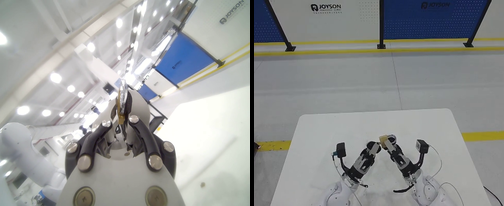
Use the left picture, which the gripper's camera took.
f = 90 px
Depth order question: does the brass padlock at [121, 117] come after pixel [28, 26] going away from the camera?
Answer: no
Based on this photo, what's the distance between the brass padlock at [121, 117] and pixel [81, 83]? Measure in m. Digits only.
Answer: 5.64
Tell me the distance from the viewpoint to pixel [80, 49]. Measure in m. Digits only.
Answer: 3.41
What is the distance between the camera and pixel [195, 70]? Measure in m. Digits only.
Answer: 2.26
